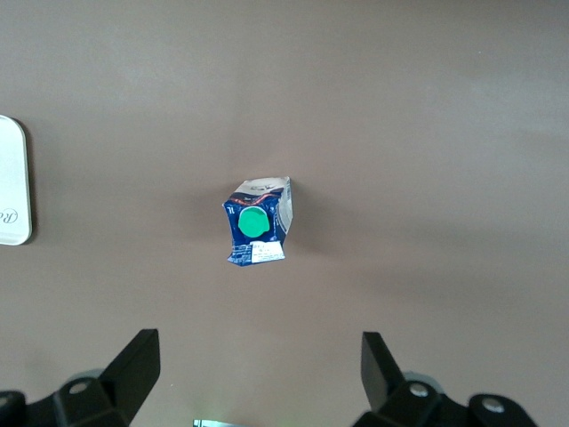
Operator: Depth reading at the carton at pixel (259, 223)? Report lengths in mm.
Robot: 377 mm
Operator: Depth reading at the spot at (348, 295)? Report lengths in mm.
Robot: 605 mm
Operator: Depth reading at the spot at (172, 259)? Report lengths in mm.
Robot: 604 mm
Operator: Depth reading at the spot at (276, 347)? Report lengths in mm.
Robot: 636 mm
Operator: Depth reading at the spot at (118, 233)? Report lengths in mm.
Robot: 597 mm
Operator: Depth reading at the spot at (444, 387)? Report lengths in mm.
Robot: 640 mm
